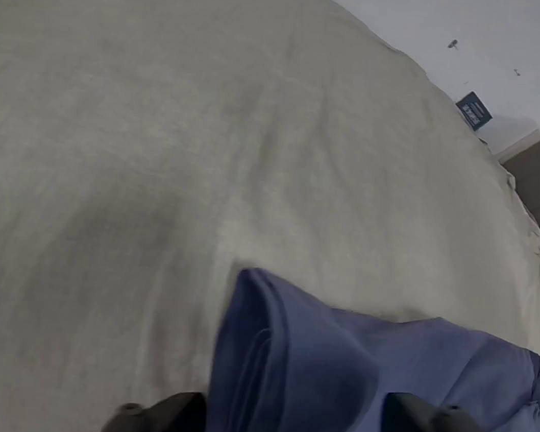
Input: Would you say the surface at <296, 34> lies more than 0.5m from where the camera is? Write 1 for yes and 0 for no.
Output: 0
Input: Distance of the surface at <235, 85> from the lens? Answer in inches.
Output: roughly 7.9in
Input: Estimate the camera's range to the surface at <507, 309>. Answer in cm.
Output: roughly 33.9cm
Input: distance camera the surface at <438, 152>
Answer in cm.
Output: roughly 41.5cm
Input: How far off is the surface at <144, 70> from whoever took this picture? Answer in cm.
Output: roughly 16.4cm
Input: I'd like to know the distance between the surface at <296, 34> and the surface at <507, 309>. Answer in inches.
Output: roughly 19.9in
